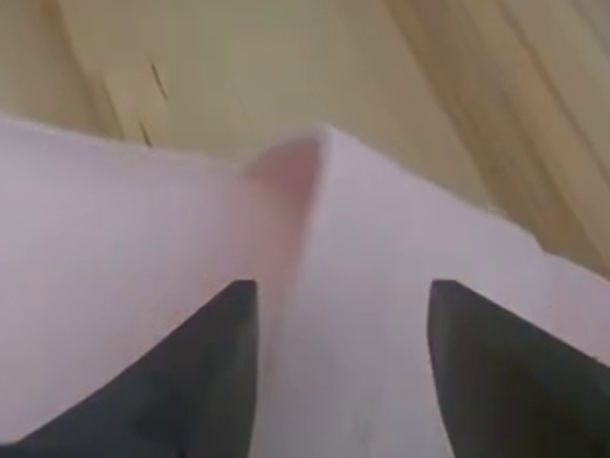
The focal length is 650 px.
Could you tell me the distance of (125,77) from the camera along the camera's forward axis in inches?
7.86

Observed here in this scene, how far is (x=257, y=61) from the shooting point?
0.704 ft

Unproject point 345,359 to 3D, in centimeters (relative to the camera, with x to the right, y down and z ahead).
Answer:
(0.9, 3.1, 15.9)

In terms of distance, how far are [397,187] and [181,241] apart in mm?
62

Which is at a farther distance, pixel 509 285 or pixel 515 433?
pixel 509 285

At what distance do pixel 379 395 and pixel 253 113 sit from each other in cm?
9.7

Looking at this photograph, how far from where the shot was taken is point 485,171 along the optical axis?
223 mm

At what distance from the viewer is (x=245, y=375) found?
8.6 cm

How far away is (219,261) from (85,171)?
1.81 inches

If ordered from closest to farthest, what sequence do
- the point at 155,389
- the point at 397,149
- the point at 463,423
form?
the point at 155,389, the point at 463,423, the point at 397,149

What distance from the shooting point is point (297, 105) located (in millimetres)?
213

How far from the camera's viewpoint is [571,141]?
238 millimetres

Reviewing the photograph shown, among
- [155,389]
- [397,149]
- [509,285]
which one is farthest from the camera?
[397,149]

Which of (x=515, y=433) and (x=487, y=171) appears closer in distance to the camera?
(x=515, y=433)

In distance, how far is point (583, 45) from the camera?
0.845 feet

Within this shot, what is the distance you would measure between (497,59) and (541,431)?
0.197 m

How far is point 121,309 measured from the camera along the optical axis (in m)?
0.169

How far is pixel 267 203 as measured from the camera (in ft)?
0.615

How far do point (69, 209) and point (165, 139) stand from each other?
3.7cm

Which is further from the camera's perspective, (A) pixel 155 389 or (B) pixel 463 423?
(B) pixel 463 423

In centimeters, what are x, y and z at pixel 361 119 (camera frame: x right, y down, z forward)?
(1.9, -3.7, 21.8)

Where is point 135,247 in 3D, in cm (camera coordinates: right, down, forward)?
(-4.6, 0.5, 17.5)

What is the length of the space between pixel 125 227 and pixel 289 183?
4.8 cm
